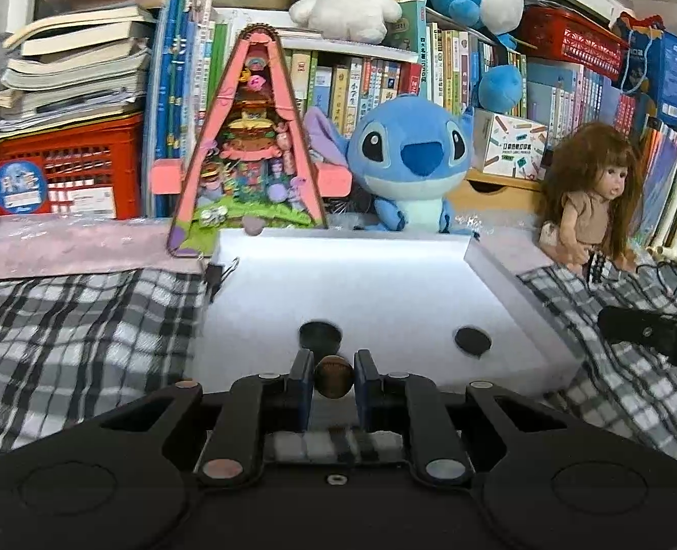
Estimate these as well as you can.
black binder clip pixel ... (218, 274)
can see the red crate ... yep
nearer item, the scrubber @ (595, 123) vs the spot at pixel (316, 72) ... not found
small brown disc pixel ... (333, 378)
